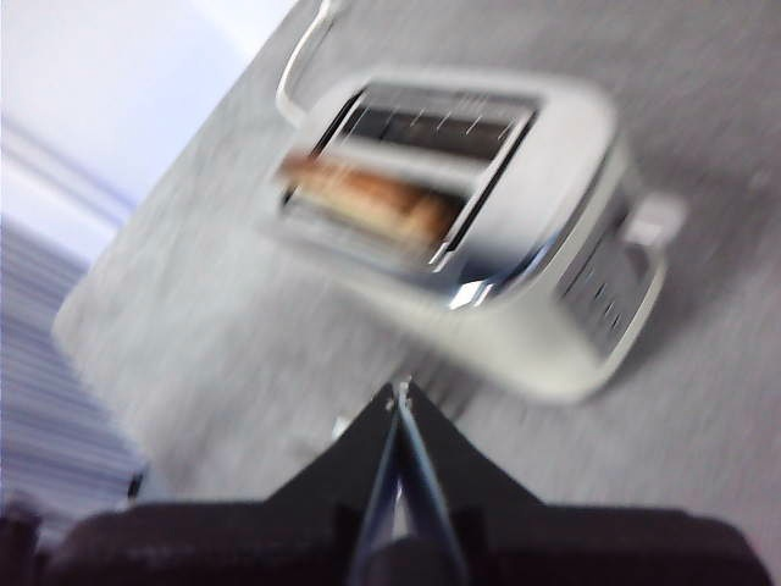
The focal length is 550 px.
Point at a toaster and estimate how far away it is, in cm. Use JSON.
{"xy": [535, 292], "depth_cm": 27.5}
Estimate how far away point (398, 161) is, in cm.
34.7
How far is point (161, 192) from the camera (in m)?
0.881
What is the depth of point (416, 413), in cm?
11.1
